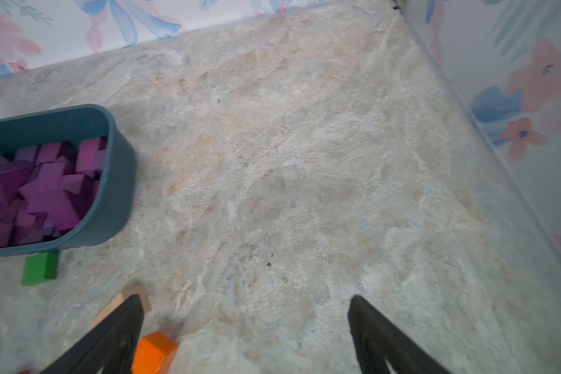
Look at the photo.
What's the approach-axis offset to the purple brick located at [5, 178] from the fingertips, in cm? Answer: 18.2 centimeters.
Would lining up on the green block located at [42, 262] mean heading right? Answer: Nope.
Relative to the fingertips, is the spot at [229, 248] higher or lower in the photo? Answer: Higher.
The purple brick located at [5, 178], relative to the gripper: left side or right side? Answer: Left.
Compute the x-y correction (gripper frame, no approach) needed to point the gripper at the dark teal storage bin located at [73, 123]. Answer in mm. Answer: 234 millimeters left, then 33 millimeters up.
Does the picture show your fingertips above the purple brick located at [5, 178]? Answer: Nope.
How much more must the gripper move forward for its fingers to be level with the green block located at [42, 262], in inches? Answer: 5.0 inches.
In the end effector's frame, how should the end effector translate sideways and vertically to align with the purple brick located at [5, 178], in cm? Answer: 31.9 centimeters left, then 2.4 centimeters down.
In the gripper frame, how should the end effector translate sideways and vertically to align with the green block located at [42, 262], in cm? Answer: 25.7 centimeters left, then 10.6 centimeters down.
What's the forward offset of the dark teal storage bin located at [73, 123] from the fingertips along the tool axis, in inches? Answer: 8.6 inches.
